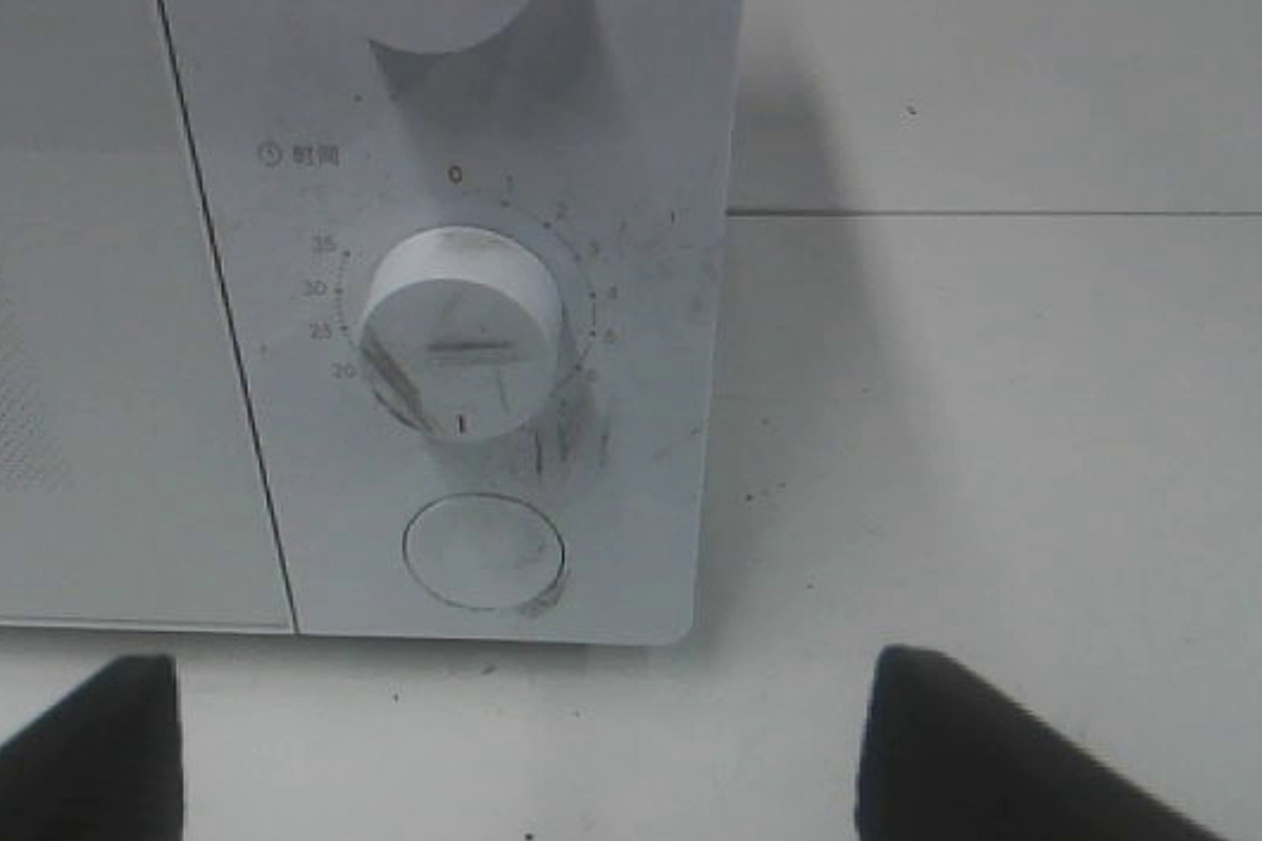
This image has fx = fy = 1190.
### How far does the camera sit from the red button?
No red button in view

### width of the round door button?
1.4 inches

